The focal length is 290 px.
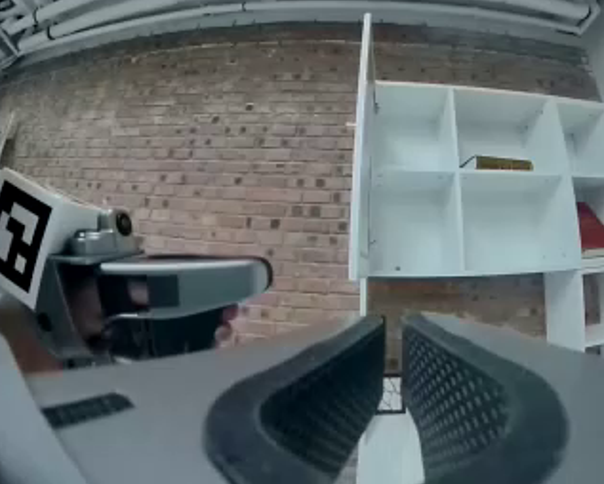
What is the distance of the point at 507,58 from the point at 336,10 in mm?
981

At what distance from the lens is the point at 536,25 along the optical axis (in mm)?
950

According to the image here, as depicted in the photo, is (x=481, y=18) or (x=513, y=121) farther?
(x=481, y=18)

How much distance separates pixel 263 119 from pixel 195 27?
0.87m

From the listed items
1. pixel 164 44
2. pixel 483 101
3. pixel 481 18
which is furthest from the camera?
pixel 164 44

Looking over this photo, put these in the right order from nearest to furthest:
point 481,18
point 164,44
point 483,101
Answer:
point 483,101 < point 481,18 < point 164,44

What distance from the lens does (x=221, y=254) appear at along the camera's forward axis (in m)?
1.26

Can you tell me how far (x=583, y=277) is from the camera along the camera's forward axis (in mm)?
826

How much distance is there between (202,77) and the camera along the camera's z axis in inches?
55.13

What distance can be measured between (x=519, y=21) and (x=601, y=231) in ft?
3.79

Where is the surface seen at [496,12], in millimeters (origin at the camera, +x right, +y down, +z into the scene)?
(903, -1133, 909)

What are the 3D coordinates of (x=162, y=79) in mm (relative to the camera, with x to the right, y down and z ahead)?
(-825, -844, 1463)

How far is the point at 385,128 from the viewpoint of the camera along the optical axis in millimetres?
1070

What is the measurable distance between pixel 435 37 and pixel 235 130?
113.5 cm

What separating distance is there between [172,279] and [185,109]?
4.866 feet

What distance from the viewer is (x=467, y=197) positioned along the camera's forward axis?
976mm

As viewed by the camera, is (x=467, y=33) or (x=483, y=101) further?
(x=467, y=33)

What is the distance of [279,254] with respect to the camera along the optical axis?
119.8cm

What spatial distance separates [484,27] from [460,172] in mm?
1103

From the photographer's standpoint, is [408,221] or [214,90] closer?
[408,221]

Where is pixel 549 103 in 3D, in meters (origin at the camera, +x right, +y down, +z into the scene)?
(0.886, -0.485, 0.708)

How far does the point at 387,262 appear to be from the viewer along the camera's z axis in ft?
3.31

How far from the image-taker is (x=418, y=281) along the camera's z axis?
1056mm
